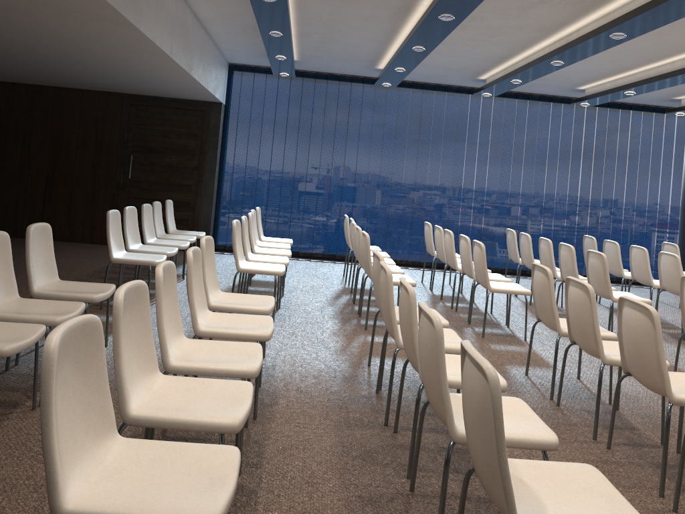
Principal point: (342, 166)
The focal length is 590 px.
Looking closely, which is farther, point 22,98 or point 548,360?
point 22,98

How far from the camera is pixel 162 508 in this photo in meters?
1.56

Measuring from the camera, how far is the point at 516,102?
1012 centimetres

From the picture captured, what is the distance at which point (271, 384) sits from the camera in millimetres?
3870

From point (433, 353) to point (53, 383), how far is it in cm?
136

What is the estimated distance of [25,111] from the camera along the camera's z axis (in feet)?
30.7

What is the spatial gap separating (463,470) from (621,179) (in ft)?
28.0

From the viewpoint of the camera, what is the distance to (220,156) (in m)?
9.88

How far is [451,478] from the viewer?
2830 millimetres

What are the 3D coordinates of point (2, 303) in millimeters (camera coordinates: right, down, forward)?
(-2023, 815, 3487)

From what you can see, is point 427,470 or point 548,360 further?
point 548,360

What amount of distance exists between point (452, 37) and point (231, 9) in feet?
8.37

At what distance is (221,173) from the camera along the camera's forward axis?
976 cm

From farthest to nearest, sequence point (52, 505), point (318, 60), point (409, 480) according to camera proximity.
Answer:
point (318, 60) > point (409, 480) > point (52, 505)

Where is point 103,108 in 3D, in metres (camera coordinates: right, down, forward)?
(-3.85, -0.94, 9.43)

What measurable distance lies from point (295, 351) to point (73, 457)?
3025 mm

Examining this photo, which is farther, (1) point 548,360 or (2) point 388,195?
(2) point 388,195

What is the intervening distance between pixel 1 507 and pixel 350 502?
1392 millimetres

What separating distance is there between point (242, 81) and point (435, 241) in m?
4.33

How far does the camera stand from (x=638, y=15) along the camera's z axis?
4737 millimetres

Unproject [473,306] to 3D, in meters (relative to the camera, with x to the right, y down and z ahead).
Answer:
(1.59, 1.69, 7.11)

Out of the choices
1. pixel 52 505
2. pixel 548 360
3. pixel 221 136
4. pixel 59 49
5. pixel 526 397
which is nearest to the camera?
pixel 52 505

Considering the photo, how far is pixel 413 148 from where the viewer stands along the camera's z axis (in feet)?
32.8
